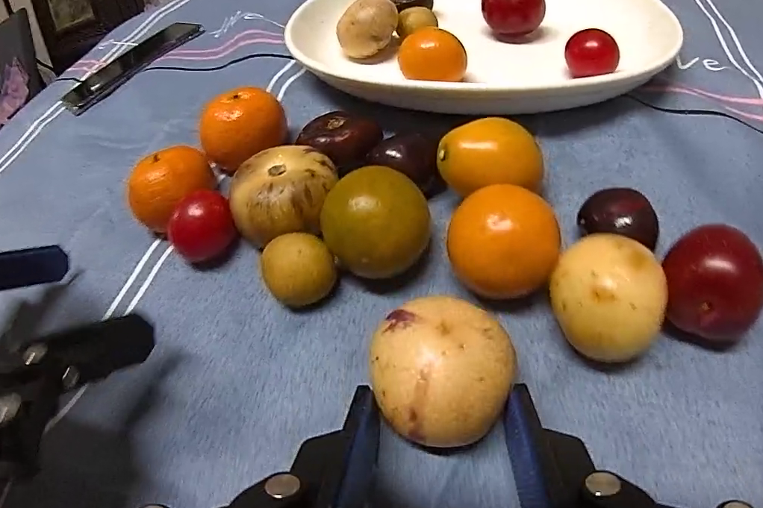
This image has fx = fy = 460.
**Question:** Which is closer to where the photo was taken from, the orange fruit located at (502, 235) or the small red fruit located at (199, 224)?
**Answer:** orange fruit

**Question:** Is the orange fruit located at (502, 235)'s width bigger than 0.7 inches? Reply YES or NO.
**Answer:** YES

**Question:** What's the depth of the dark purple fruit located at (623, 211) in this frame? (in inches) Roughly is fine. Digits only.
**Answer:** 6

